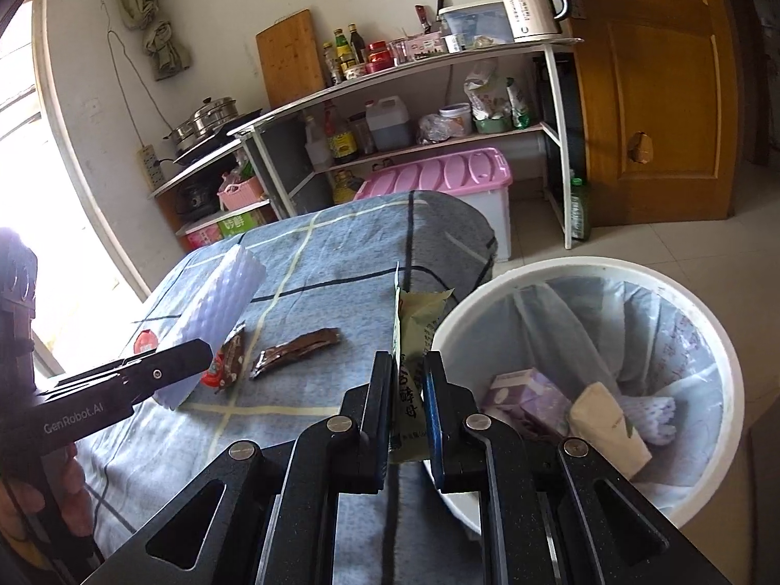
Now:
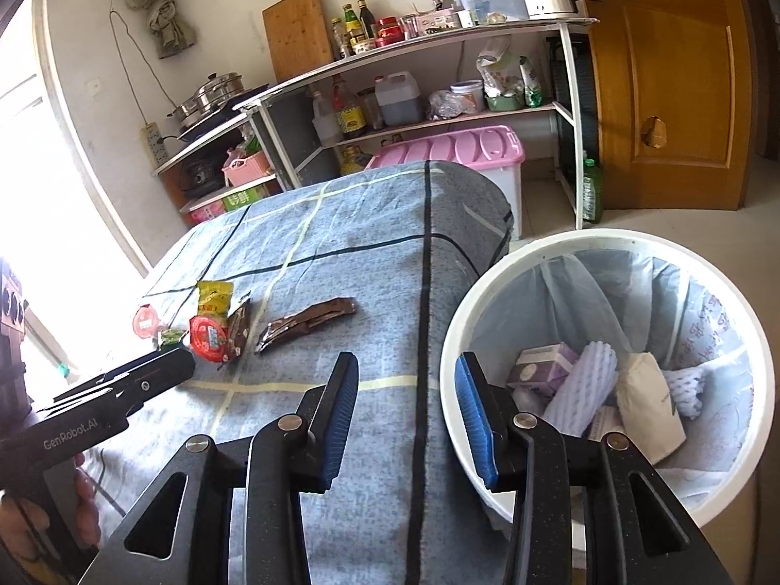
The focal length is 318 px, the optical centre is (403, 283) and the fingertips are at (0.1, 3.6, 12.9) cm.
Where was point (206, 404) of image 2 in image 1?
[205, 424]
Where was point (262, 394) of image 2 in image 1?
[256, 416]
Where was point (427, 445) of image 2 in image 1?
[401, 462]
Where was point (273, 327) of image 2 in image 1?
[266, 355]
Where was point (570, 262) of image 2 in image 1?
[542, 290]
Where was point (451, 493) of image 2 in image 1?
[423, 505]
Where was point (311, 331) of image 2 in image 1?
[300, 359]
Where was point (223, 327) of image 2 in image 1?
[220, 354]
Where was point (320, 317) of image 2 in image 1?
[308, 347]
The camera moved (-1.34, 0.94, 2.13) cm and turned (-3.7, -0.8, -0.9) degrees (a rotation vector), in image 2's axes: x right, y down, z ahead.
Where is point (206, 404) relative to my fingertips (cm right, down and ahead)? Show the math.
In image 1: (205, 424)
Lens distortion: too large to triangulate
Depth by eye ≈ 21.6 cm
Right of the camera ≈ -16.6 cm
Down from the camera ≈ 10.2 cm
Offset = (right, down, depth) − fingertips = (-16.6, 10.2, 21.6) − (0.1, 3.6, 12.9) = (-16.7, 6.6, 8.7) cm
Between the fingers? no
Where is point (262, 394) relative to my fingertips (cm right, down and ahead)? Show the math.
In image 1: (256, 416)
Lens distortion: too large to triangulate
Depth by eye ≈ 21.1 cm
Right of the camera ≈ -10.6 cm
Down from the camera ≈ 8.3 cm
Offset = (right, down, depth) − fingertips = (-10.6, 8.3, 21.1) − (0.1, 3.6, 12.9) = (-10.7, 4.7, 8.2) cm
Between the fingers? no
